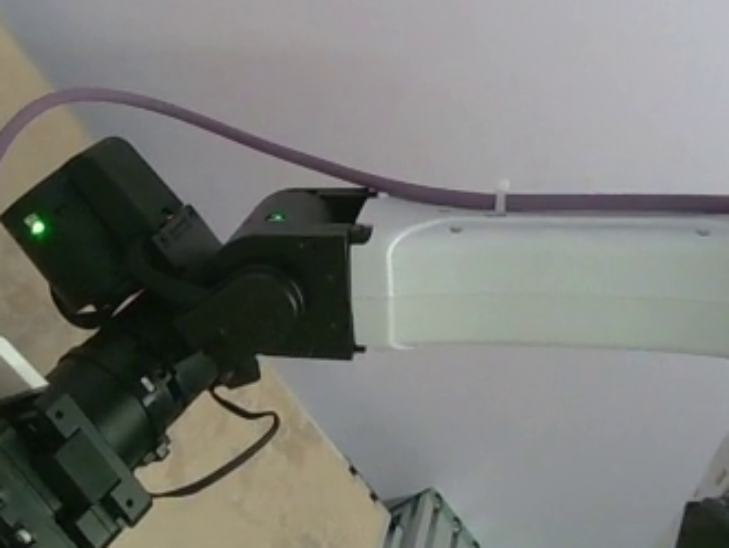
For this image, is pixel x=62, y=438 less than 0.54m away from the camera? Yes or no?
Answer:
yes
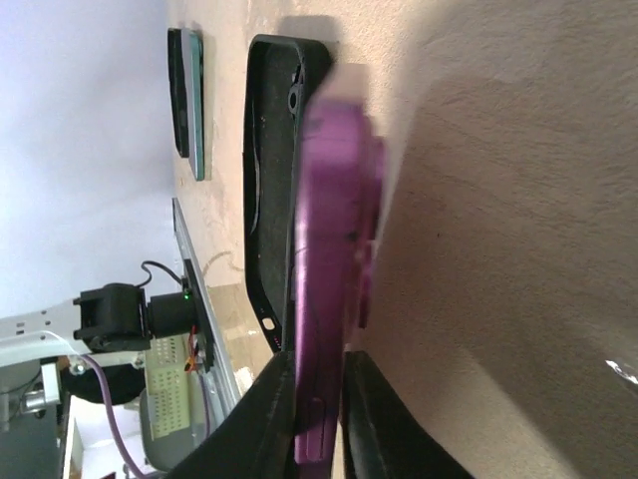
For this image, is pixel x=52, y=231 less than 0.31m away from the camera? Yes or no?
Answer:
no
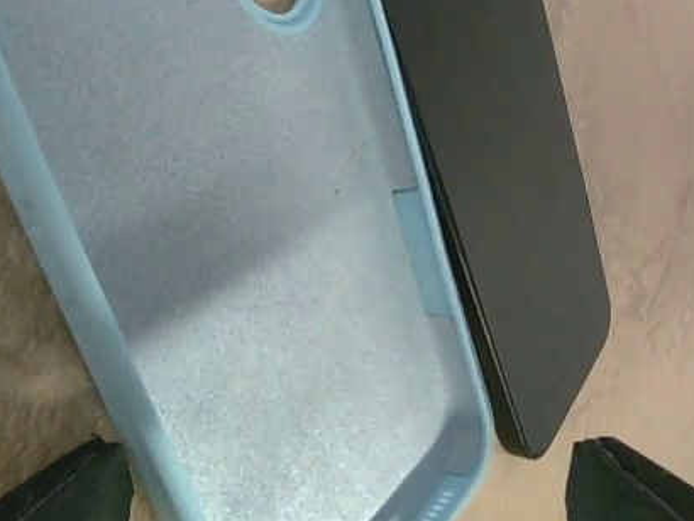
For this image, is pixel x=237, y=36 less than 0.18m away from the camera? Yes or no?
Answer:
yes
